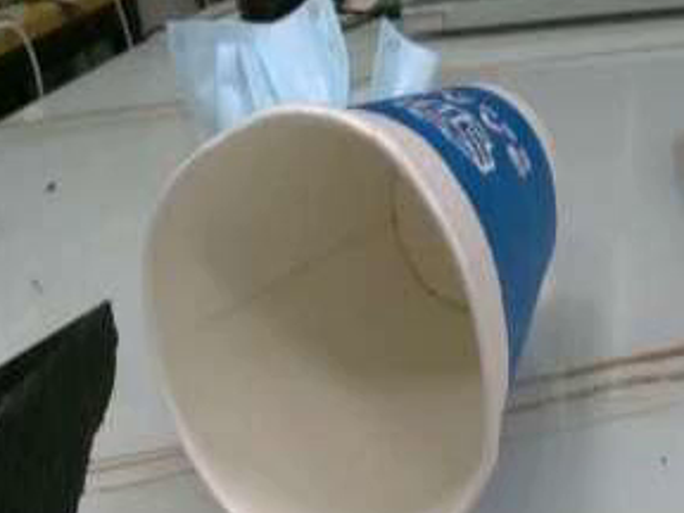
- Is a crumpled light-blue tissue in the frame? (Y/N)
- Y
